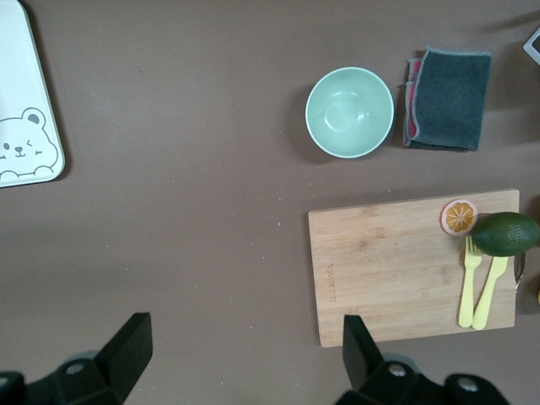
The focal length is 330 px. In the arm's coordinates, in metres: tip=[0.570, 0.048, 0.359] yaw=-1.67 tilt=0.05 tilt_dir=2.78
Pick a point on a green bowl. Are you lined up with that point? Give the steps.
Green bowl: at (349, 107)
Where the gripper would land: (266, 203)
Offset right in the image ~ 0.123 m
Offset up in the image ~ 0.144 m
Image right, in the arm's axes = (cos(yaw), sin(yaw)) = (cos(-1.67), sin(-1.67)) = (-0.099, -0.995)
Image up, in the arm's axes = (-sin(yaw), cos(yaw)) = (0.995, -0.099)
Move = offset right * image right + offset up * image up = 0.123 * (-0.099, -0.995) + 0.144 * (0.995, -0.099) = (0.131, -0.137) m
Target = tip + move = (0.570, 0.048) + (0.131, -0.137) = (0.701, -0.089) m
Distance to move = sqrt(0.131**2 + (-0.137)**2) = 0.190 m
Lined up (within 0.02 m)? 0.190 >= 0.02, so no
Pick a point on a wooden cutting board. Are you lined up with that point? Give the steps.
Wooden cutting board: at (389, 267)
Where the gripper would land: (266, 203)
Offset right in the image ~ 0.196 m
Offset up in the image ~ -0.104 m
Image right, in the arm's axes = (cos(yaw), sin(yaw)) = (cos(-1.67), sin(-1.67)) = (-0.099, -0.995)
Image up, in the arm's axes = (-sin(yaw), cos(yaw)) = (0.995, -0.099)
Move = offset right * image right + offset up * image up = 0.196 * (-0.099, -0.995) + (-0.104) * (0.995, -0.099) = (-0.123, -0.185) m
Target = tip + move = (0.570, 0.048) + (-0.123, -0.185) = (0.447, -0.137) m
Distance to move = sqrt((-0.123)**2 + (-0.185)**2) = 0.222 m
Lined up (within 0.02 m)? 0.222 >= 0.02, so no
